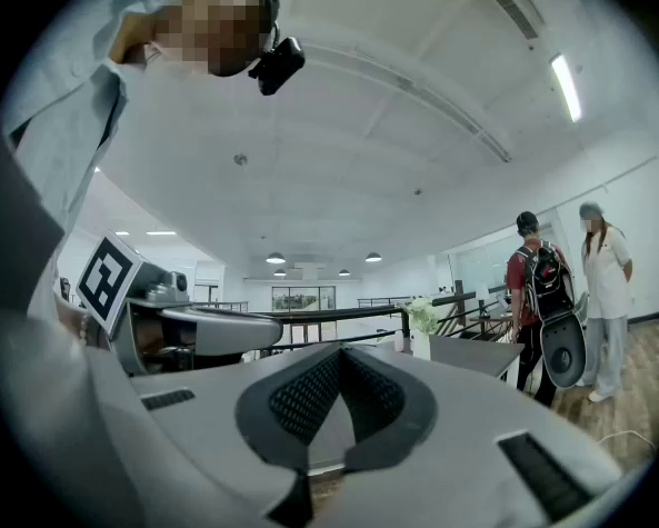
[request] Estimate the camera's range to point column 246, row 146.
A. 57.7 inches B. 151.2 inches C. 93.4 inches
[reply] C. 93.4 inches
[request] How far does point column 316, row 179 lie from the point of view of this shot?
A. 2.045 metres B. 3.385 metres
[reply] B. 3.385 metres
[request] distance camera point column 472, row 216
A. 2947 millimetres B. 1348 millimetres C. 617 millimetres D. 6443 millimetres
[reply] A. 2947 millimetres
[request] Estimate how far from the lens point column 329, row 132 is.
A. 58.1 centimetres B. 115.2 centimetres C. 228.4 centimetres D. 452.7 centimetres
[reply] C. 228.4 centimetres
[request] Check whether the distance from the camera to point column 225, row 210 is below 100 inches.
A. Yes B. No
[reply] B. No
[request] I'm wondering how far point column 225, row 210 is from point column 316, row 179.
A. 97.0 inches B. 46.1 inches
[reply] A. 97.0 inches
